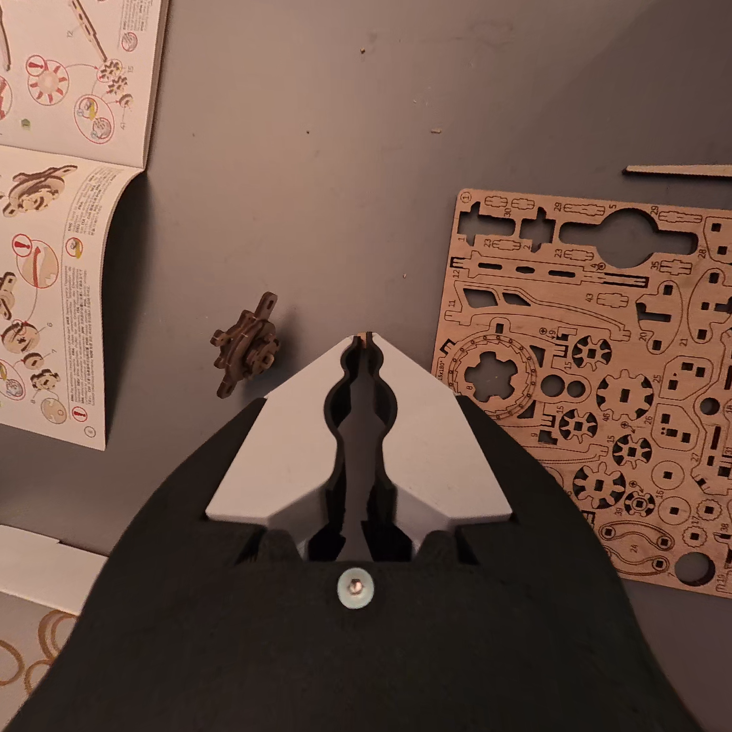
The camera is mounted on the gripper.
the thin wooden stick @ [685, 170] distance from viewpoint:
13.2cm
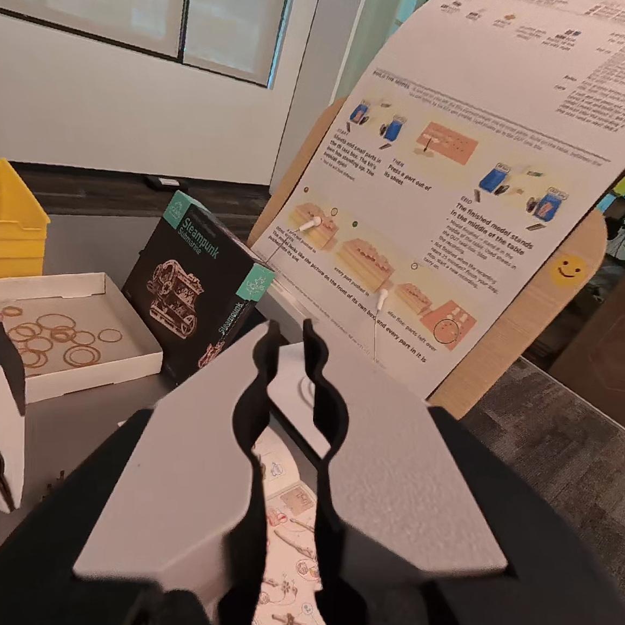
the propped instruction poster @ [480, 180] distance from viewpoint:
39.9cm
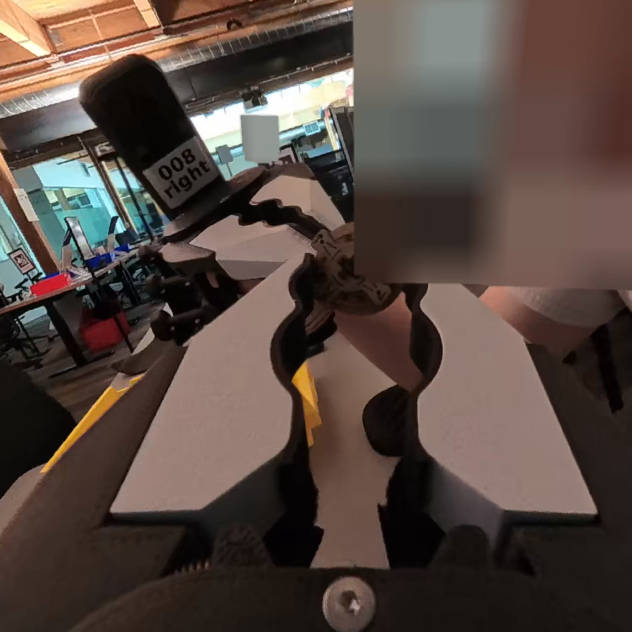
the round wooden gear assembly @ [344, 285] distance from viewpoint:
14.3cm
